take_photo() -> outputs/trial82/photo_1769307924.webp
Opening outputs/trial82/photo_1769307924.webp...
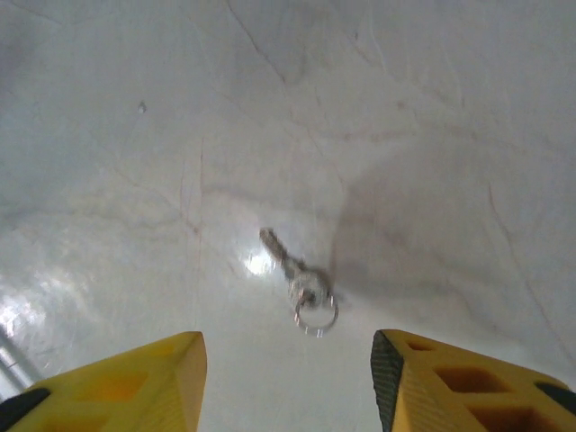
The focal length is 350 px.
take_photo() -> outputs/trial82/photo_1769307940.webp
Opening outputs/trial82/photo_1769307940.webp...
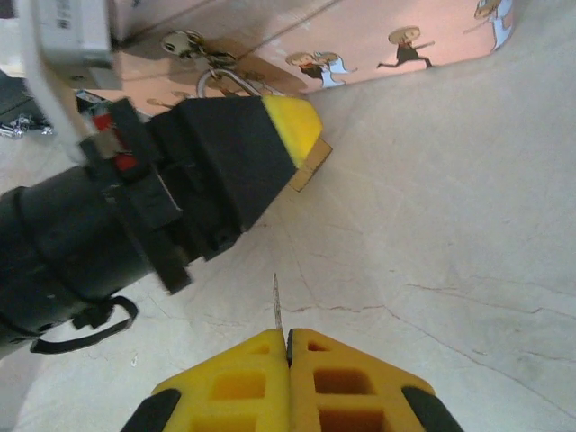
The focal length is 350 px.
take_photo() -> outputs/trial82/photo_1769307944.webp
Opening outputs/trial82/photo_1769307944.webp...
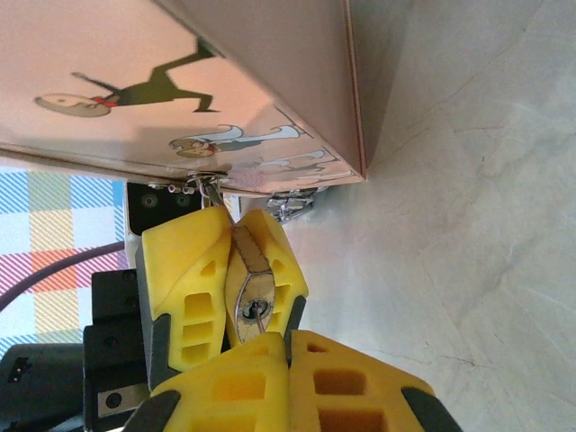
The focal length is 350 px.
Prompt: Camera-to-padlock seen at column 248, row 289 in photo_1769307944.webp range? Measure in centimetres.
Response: 10.4cm

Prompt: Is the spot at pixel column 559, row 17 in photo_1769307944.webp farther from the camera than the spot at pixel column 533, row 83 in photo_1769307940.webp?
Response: no

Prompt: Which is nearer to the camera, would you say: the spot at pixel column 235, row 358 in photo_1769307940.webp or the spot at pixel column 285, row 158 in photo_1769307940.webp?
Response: the spot at pixel column 235, row 358 in photo_1769307940.webp

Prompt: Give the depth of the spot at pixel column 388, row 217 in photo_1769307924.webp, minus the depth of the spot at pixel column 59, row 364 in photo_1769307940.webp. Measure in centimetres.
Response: -22.4cm

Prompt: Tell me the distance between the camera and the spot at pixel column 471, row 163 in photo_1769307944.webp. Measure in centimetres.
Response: 14.6cm

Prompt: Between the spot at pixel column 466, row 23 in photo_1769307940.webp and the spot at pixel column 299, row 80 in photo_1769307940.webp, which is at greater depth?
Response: the spot at pixel column 299, row 80 in photo_1769307940.webp

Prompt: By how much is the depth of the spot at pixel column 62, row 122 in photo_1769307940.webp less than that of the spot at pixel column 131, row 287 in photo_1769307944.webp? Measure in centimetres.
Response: 4.4cm

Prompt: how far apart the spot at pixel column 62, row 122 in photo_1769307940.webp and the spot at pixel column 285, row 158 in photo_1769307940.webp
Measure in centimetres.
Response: 8.4cm

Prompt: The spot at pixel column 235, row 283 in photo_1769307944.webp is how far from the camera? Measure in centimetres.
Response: 10.7cm

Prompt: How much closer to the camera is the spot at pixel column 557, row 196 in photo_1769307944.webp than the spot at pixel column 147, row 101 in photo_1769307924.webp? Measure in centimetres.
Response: 3.3cm

